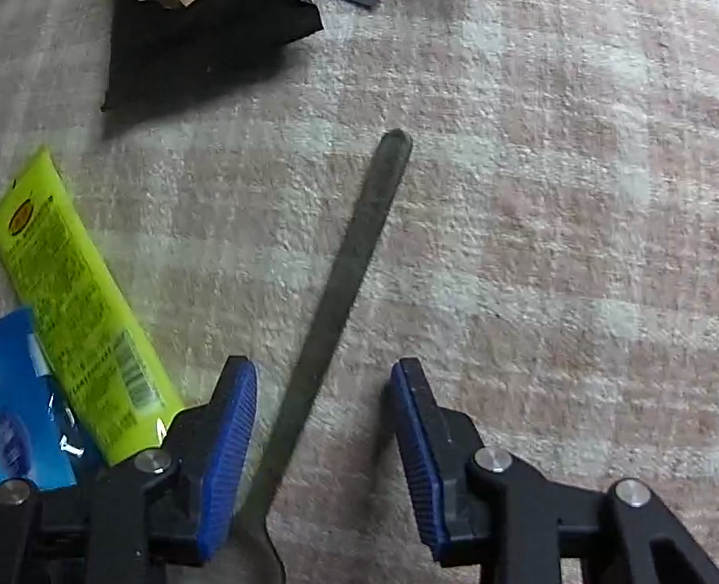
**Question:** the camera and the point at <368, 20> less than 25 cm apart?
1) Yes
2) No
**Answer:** 1)

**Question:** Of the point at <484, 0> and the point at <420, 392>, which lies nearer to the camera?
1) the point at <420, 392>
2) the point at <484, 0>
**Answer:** 1)

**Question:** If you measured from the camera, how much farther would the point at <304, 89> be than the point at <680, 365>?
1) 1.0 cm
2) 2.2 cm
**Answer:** 2)

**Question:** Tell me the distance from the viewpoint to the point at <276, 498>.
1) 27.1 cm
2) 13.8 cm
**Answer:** 2)

